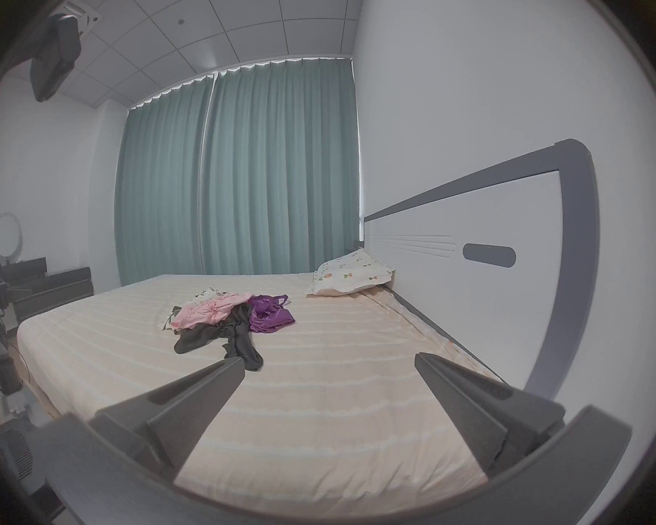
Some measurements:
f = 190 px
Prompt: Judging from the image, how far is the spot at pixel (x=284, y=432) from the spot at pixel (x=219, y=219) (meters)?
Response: 2.040

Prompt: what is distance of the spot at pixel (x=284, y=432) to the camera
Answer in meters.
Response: 0.234

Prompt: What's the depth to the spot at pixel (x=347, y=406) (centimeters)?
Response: 29.2

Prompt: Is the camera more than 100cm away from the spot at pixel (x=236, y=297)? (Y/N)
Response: N.

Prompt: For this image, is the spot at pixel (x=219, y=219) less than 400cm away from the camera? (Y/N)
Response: Y.

